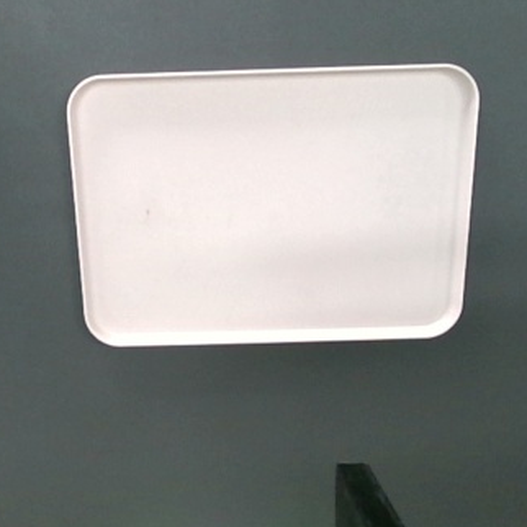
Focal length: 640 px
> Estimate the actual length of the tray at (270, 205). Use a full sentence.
Judging from the image, the tray at (270, 205) is about 14.1 in long.
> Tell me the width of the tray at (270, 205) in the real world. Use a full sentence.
The width across the tray at (270, 205) works out to 10.0 in.
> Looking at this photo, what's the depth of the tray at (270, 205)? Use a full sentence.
The camera is separated from the tray at (270, 205) by 22.9 in.
